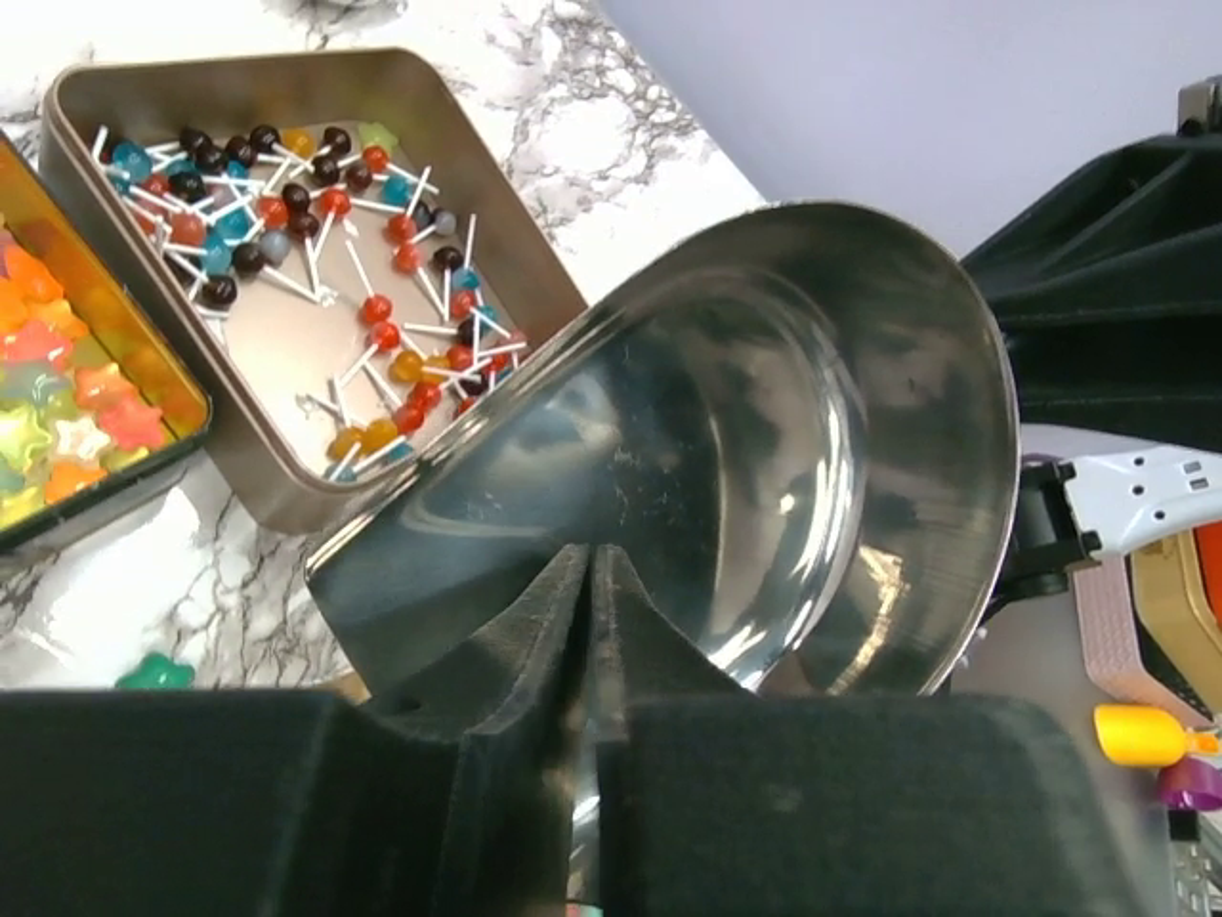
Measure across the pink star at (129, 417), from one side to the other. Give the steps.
True size ≈ 1.9 cm
Edge pixels: (127, 398), (132, 447)
Size in pixels = √((132 - 127)² + (447 - 398)²) = 49 px
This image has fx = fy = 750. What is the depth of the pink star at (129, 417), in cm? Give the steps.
Depth = focal length × true size / size in pixels = 750 × 1.9 / 49 = 29.1 cm
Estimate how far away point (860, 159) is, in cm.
67.1
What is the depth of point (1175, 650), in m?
0.745
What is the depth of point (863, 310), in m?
0.170
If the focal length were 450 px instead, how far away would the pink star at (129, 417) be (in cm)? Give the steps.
Depth = focal length × true size / size in pixels = 450 × 1.9 / 49 = 17.4 cm
